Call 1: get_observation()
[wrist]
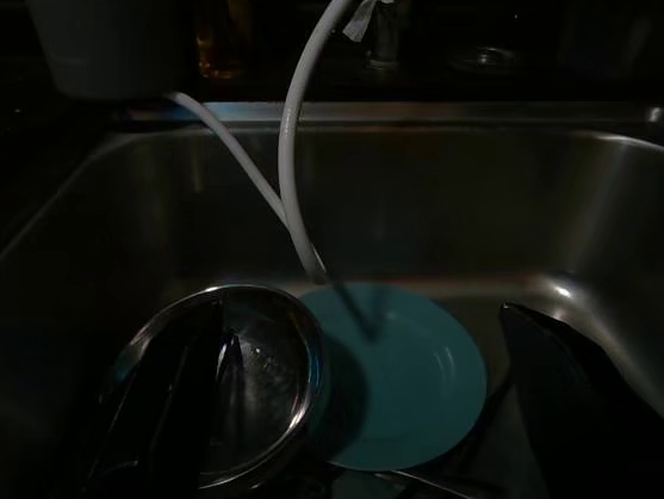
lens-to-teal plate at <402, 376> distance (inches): 18.8
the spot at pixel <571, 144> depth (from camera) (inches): 18.2
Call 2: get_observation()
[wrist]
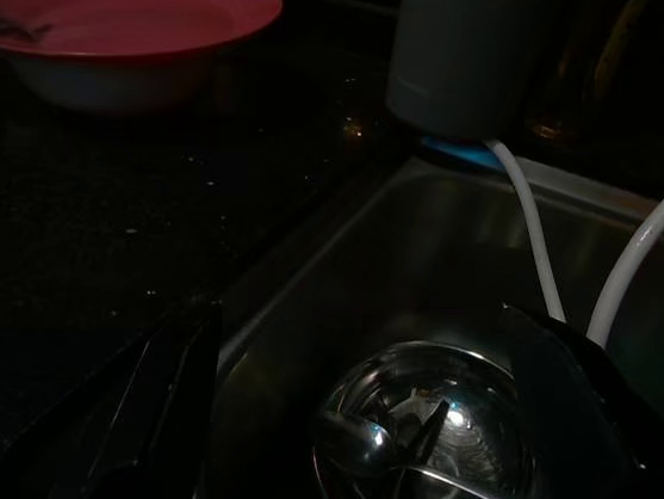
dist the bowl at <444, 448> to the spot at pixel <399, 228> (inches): 7.2
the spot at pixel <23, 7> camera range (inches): 13.8
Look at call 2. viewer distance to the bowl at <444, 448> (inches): 15.5
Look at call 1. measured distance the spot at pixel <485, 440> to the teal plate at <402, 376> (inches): 3.8
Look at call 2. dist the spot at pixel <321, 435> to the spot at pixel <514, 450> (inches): 5.9
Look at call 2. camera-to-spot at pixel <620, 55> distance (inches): 15.1
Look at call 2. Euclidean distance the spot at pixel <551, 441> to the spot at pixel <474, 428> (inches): 13.3
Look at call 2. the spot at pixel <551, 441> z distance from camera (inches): 3.3
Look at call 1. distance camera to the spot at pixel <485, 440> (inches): 16.4
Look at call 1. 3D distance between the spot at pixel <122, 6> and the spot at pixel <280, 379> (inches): 12.6
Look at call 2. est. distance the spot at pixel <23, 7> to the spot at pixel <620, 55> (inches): 18.2
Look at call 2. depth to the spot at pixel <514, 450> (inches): 14.6
